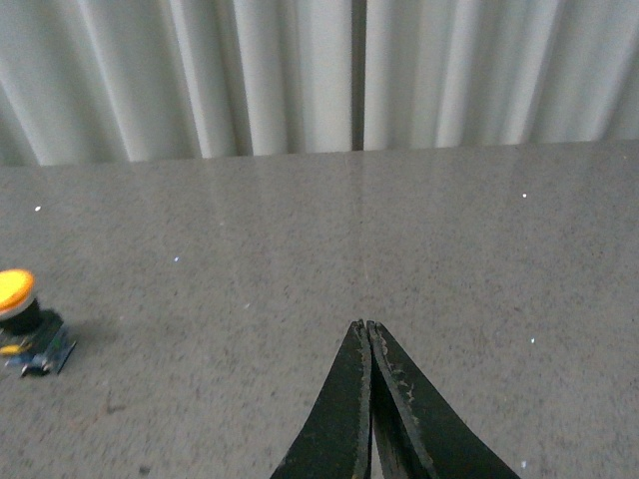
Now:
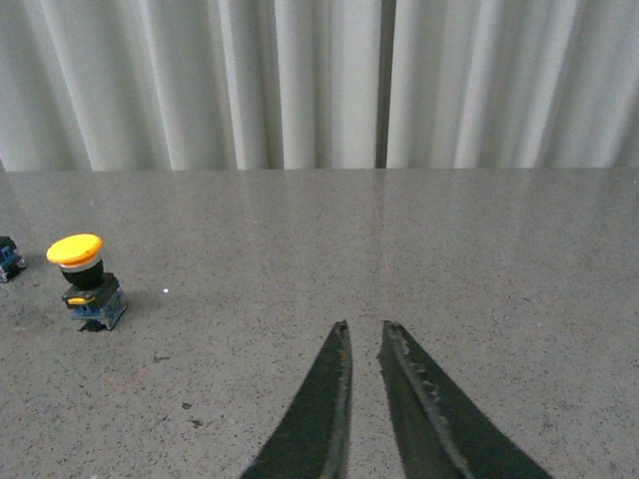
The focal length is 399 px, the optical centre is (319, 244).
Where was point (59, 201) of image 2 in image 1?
[0, 205]
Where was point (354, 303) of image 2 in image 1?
[332, 324]
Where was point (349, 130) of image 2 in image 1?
[322, 110]
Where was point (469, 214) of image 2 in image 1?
[454, 204]
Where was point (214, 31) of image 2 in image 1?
[162, 1]
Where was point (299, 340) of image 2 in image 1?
[271, 376]
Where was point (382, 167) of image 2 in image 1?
[360, 149]
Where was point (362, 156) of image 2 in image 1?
[338, 137]
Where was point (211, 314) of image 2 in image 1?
[172, 347]
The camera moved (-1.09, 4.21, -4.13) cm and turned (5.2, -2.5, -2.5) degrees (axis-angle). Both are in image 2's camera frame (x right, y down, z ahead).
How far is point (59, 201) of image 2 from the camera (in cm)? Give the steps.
In image 1: (0, 205)
Lens distortion: small
With the camera's turn undone = (0, 205) rotated by (-5.2, 2.5, 2.5) degrees = (31, 229)
Disparity in x = 31 - 59 = -28 px
Pixels from centre = 31 - 319 = -288 px
Depth = (focal length × move right - pixels from centre × move ahead) / disparity = (399 × (-1.09) - (-288) × (-4.13)) / (-28) = (-434.91 - 1189.44) / (-28) = -1624.35 / (-28) = 58.0 cm
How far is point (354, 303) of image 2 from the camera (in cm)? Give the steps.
In image 1: (332, 324)
Lens distortion: small
With the camera's turn undone = (332, 324) rotated by (-5.2, 2.5, 2.5) degrees = (346, 364)
Disparity in y = 364 - 303 = 61 px
Pixels from centre = 364 - 244 = 120 px
Depth = (focal length × move down - pixels from centre × move ahead) / disparity = (399 × 4.21 - 120 × (-4.13)) / 61 = (1679.79 - (-495.6)) / 61 = 2175.39 / 61 = 35.7 cm
